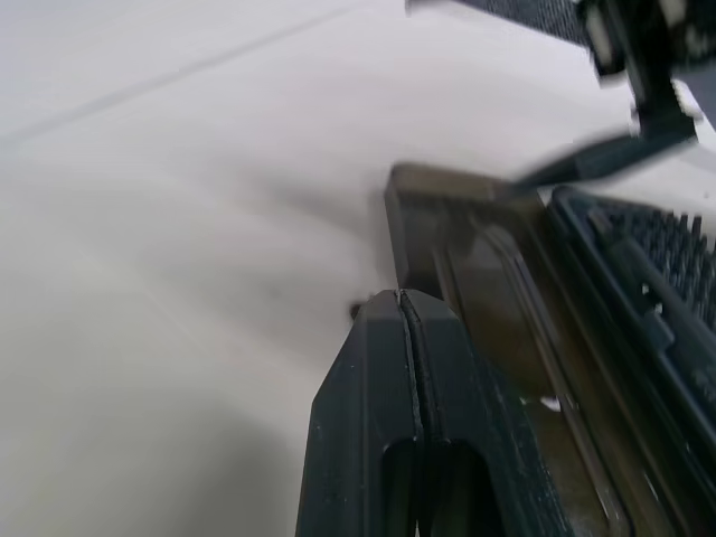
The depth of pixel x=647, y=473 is 13.7 centimeters.
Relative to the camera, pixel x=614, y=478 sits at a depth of 13.8 centimeters.
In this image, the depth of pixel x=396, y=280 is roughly 17.8 centimeters.
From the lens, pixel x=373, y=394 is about 6.3 centimeters away.
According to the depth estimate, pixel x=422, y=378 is 6.3 centimeters from the camera.
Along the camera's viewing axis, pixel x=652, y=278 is 17.4 centimeters out.
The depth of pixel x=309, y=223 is 19.5 centimeters.
